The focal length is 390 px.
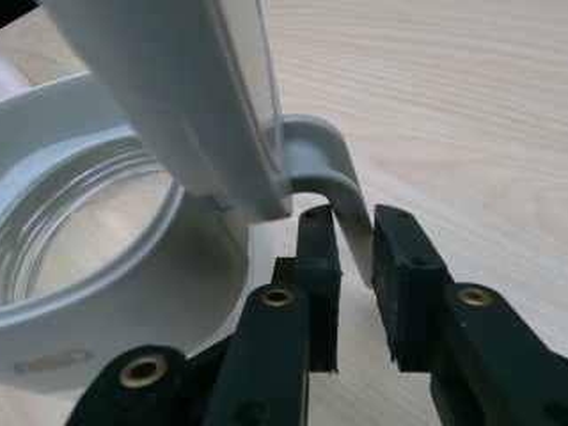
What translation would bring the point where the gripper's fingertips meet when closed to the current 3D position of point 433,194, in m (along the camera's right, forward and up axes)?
(0.054, 0.071, 0.015)

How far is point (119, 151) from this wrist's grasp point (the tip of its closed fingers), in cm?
7.7

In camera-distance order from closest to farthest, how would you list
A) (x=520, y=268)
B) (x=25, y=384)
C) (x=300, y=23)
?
(x=25, y=384) → (x=520, y=268) → (x=300, y=23)

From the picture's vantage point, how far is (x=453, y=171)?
0.186 meters

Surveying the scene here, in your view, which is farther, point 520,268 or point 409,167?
point 409,167

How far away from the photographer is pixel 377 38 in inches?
10.64

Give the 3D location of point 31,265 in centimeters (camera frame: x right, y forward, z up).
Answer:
(-7.9, 12.8, -1.6)

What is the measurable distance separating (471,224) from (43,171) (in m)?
0.165

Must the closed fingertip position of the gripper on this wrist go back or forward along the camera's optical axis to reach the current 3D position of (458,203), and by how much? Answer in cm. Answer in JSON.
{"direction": "forward", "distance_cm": 6.4}

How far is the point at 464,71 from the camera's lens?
0.744 feet

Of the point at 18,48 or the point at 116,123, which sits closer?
the point at 116,123

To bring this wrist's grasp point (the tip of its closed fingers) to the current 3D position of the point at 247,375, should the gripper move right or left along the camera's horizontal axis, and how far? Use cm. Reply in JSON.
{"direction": "left", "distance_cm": 2.4}

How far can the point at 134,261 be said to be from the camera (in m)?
0.073

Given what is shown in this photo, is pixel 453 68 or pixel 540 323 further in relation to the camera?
pixel 453 68

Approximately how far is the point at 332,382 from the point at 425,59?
0.205 m

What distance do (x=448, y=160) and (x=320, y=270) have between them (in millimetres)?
144

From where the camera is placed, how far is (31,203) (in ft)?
0.409

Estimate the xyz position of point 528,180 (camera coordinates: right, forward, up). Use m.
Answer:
(0.116, 0.172, 0.016)

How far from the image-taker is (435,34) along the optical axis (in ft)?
0.840

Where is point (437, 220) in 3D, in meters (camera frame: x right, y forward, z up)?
(0.071, 0.173, -0.004)

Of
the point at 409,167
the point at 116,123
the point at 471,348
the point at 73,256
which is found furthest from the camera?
the point at 73,256

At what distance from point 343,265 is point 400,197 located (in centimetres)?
4.5

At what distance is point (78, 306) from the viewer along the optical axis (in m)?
0.071

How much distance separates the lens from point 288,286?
7.4 cm

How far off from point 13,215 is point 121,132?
3.9 cm

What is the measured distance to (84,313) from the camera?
7.3cm

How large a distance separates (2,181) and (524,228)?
0.192m
